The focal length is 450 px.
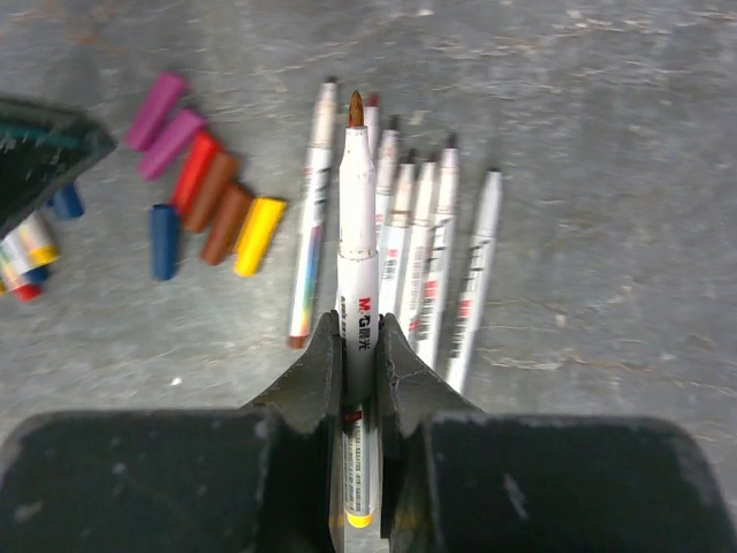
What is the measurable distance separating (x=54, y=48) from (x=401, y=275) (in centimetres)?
20.7

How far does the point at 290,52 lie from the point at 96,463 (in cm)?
21.4

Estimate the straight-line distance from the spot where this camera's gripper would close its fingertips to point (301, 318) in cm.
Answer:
8.1

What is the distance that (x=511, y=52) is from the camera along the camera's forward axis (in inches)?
7.75

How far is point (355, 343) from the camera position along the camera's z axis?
113mm

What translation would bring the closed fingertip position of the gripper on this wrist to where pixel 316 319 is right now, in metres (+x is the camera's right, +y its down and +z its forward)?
(-0.025, 0.005, 0.083)

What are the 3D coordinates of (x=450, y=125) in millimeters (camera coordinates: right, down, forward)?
(38, -70, 206)

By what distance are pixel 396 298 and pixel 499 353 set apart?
5.9cm

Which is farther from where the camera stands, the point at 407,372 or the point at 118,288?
the point at 118,288

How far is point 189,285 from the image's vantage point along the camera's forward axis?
0.239 metres

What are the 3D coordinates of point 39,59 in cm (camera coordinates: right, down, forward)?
(-16.6, -11.0, 22.5)

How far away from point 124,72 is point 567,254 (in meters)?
0.233

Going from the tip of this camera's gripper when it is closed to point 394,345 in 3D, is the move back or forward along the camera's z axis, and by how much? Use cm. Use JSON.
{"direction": "back", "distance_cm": 3.7}

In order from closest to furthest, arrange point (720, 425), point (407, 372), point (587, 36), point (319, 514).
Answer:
1. point (319, 514)
2. point (407, 372)
3. point (587, 36)
4. point (720, 425)

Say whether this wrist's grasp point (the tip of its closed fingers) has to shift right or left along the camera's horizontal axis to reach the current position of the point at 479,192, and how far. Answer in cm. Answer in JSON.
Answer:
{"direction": "right", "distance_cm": 5.4}

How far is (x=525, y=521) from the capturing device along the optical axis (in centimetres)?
3.0

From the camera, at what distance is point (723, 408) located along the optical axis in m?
0.215

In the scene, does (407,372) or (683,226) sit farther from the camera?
(683,226)

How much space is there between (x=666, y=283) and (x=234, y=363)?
21.9 centimetres

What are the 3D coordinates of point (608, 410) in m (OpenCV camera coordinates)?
(0.120, 0.066, 0.223)

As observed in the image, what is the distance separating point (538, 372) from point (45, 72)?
0.292 metres

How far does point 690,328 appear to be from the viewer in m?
0.210

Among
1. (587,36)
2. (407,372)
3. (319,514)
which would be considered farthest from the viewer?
(587,36)

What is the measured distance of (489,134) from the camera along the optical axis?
20.5 centimetres

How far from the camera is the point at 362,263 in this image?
0.106 m

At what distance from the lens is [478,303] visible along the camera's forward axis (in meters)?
0.219

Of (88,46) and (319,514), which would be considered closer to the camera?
(319,514)
